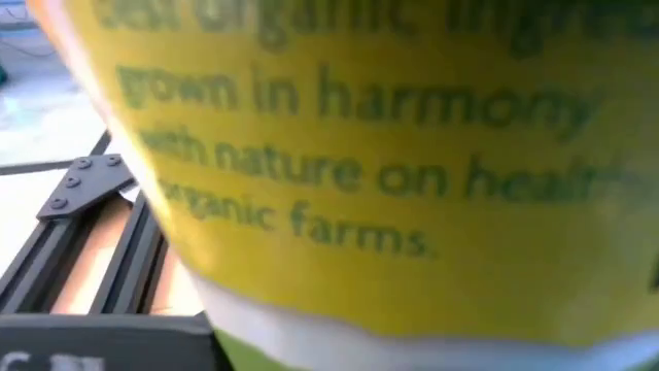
Q1. The spot at [176, 103] is how far from the spot at [123, 295] in inches? A rough figure will do. Digits only.
A1. 6

Q2. Please tell me the depth of the spot at [132, 300] as seen from the camera. Use inches. A rough figure will do. Digits only.
A2. 7

Q3. Between the spot at [132, 300] and the spot at [587, 188], how far is it in inches? A rough figure will do. Digits only.
A3. 8

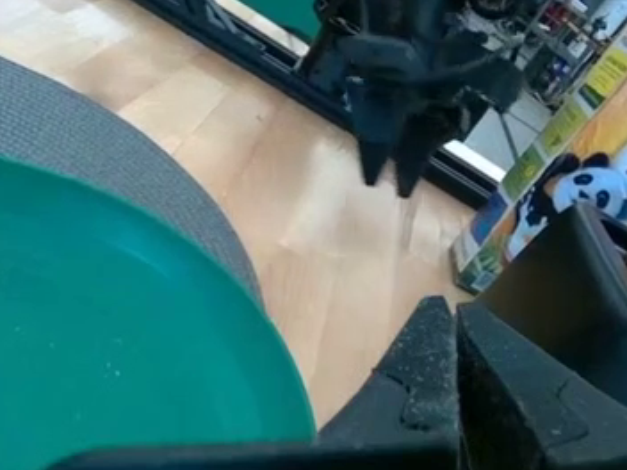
Q4. The spot at [323, 360] is how far from the spot at [54, 348] in inches? A rough figure will do. Digits only.
A4. 6

Q5. Please tell me the depth of the spot at [465, 198] as seen from the camera. Use inches. A rough figure will do. Digits only.
A5. 25

Q6. Between the spot at [399, 116] and the spot at [594, 314], how far is it in inches? A rough figure will do. Digits only.
A6. 10

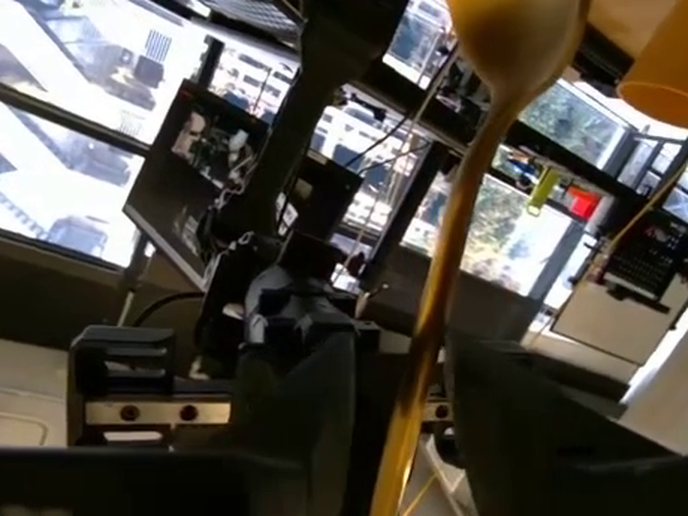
Q7. The spot at [539, 202] is how far from the spot at [99, 317] in inches? A rough figure will do. Digits only.
A7. 112

Q8. Please tell me the depth of the spot at [99, 317] as seen from the camera. Use inches. A rough figure will do. Digits only.
A8. 129

Q9. Between the spot at [543, 258] and the spot at [269, 47], how far is it in inches? A rough figure will do. Digits only.
A9. 146

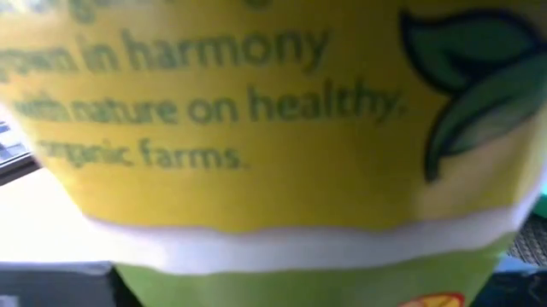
Q10. The spot at [402, 28] is how far from the spot at [35, 37] in inches? A rough figure will do. Digits only.
A10. 2

Q11. Please tell me the depth of the spot at [159, 85] as seen from the camera. Use inches. A rough figure will do. Digits only.
A11. 2

Q12. Between the spot at [159, 85] and the spot at [76, 190], how far is it in inches? A rough figure will do. Digits only.
A12. 1

